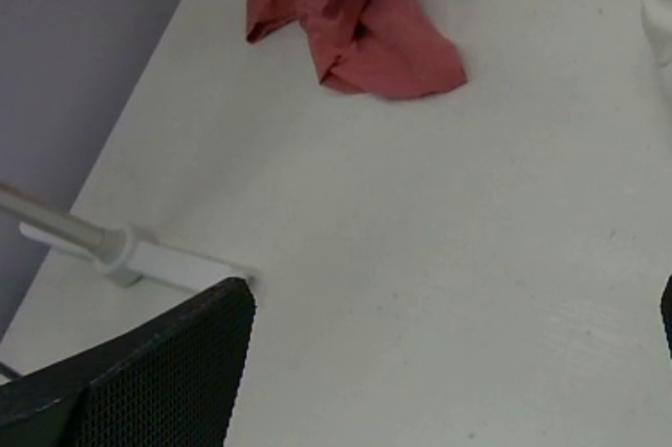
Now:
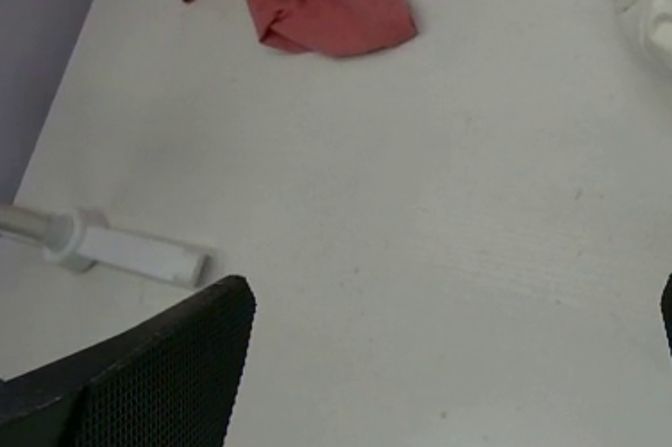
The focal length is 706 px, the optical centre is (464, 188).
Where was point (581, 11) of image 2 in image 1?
[623, 68]
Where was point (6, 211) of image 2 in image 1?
[63, 219]
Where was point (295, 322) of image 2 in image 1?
[332, 342]
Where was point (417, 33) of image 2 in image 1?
[467, 80]
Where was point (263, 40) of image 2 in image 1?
[322, 81]
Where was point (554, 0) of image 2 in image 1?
[598, 57]
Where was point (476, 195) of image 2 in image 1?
[514, 230]
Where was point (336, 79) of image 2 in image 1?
[388, 119]
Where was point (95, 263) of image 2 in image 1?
[142, 277]
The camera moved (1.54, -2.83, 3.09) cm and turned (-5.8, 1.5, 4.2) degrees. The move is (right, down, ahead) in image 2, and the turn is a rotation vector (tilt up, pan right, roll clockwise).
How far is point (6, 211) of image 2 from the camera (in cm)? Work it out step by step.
Same point in image 1: (63, 219)
Lens distortion: too large to triangulate
Depth: about 59.9 cm
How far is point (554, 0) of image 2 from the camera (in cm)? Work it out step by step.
Same point in image 1: (598, 57)
Lens distortion: small
Corrected for the turn = (598, 57) rotated by (5.8, -1.5, -4.2) degrees = (569, -27)
Parallax in y = -27 - 0 = -27 px
Pixels from centre = -27 - 188 = -215 px
Depth = (focal length * move down - pixels from centre * move ahead) / parallax = (706 * (-2.83) - (-215) * 3.09) / (-27) = (-1997.98 - (-664.35)) / (-27) = -1333.63 / (-27) = 49.4 cm
